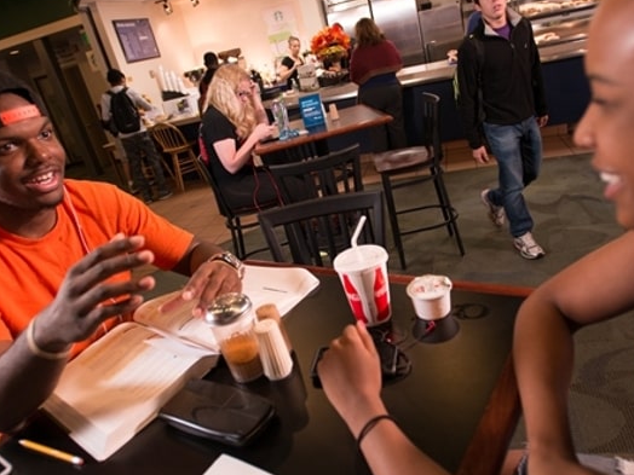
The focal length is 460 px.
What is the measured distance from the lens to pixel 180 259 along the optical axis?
1.65m

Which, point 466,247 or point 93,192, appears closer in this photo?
point 93,192

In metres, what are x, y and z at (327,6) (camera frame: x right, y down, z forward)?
(0.18, -3.83, 7.52)

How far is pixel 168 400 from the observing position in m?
1.00

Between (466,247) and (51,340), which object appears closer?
(51,340)

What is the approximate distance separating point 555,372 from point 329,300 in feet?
2.03

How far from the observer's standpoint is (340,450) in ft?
2.66

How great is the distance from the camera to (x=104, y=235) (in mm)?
1562

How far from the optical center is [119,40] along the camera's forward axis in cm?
705

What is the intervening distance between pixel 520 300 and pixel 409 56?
7.28 metres

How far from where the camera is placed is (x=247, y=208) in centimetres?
327

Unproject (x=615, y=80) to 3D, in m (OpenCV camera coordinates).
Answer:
(0.33, -0.17, 0.48)

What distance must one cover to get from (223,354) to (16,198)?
0.76 m

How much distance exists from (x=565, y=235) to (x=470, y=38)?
146cm

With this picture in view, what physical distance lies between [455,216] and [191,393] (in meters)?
2.67

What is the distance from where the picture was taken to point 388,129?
14.2 ft

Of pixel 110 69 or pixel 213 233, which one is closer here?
pixel 213 233

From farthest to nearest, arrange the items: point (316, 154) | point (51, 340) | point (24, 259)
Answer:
1. point (316, 154)
2. point (24, 259)
3. point (51, 340)

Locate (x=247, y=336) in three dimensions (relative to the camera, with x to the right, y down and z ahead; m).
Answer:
(-0.15, 0.21, 1.00)

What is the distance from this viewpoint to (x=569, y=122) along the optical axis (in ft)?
15.1

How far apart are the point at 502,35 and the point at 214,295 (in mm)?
2428

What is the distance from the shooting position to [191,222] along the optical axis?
541 cm

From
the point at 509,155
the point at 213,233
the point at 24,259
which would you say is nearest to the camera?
the point at 24,259
